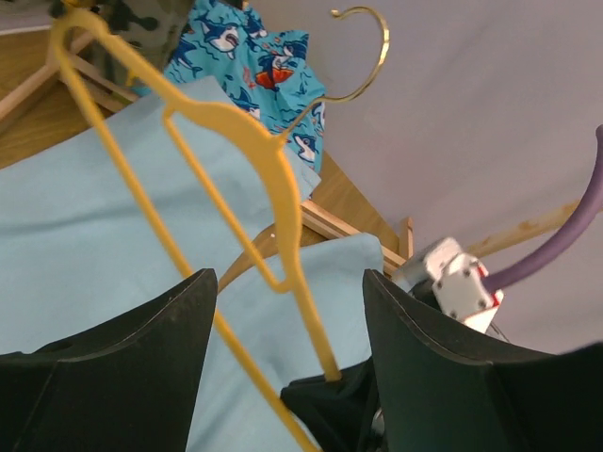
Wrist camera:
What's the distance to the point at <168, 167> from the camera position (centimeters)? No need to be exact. 43 cm.
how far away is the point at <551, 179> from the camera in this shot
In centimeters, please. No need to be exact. 60 cm.
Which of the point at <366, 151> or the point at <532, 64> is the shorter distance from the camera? The point at <532, 64>.
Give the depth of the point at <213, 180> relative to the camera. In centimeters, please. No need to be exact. 45 cm.
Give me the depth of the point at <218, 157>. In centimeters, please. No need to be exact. 46 cm.
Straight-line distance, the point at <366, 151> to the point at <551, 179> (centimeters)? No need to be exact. 31 cm.
